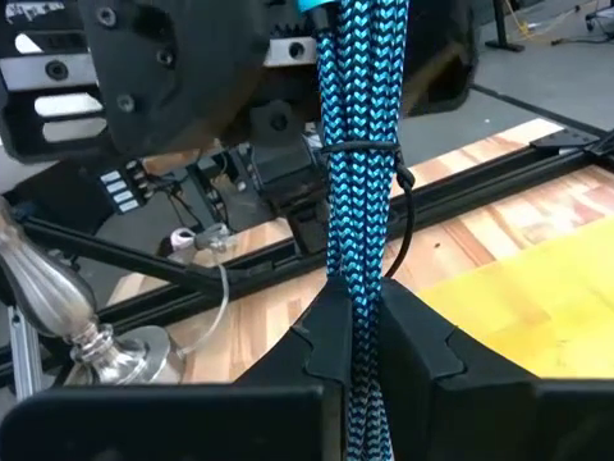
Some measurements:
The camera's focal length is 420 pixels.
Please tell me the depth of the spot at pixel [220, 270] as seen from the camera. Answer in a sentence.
The distance between the camera and the spot at pixel [220, 270] comes out to 53.0 cm.

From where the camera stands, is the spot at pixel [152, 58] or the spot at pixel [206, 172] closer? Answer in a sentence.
Looking at the spot at pixel [152, 58] and the spot at pixel [206, 172], what sits nearer the lens is the spot at pixel [152, 58].

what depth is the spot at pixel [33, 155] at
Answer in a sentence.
The spot at pixel [33, 155] is at a depth of 13.2 cm.

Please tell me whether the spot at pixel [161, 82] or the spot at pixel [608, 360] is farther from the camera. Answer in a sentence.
From the camera's viewpoint, the farther of the spot at pixel [161, 82] and the spot at pixel [608, 360] is the spot at pixel [608, 360].

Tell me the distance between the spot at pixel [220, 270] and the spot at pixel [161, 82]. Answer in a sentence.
The real-world distance between the spot at pixel [220, 270] and the spot at pixel [161, 82] is approximately 42.6 cm.

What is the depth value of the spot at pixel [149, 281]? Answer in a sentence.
The distance from the camera to the spot at pixel [149, 281] is 67.5 cm.

